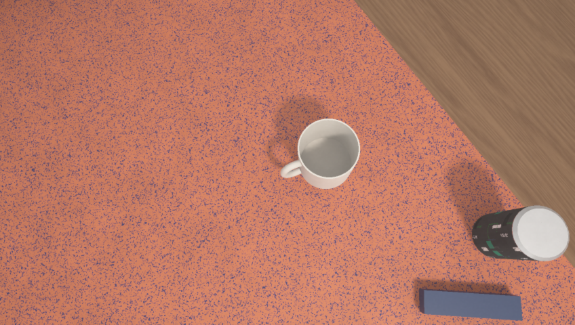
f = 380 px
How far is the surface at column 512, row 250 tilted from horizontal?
approximately 90°
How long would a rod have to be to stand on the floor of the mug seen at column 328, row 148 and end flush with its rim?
approximately 8.7 cm
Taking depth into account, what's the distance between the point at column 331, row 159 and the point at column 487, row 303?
approximately 29.9 cm
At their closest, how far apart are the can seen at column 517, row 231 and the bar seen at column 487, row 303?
approximately 5.0 cm
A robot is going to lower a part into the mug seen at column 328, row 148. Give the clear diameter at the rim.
approximately 8.1 cm
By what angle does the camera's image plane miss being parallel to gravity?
approximately 77°
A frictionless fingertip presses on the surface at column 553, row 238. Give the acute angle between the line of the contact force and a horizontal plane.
approximately 90°
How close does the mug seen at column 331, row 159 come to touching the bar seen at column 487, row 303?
approximately 19.1 cm
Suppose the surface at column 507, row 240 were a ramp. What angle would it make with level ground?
approximately 90°
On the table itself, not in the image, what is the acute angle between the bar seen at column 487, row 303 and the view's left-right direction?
approximately 3°
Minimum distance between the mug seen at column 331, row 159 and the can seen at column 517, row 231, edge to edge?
approximately 19.9 cm
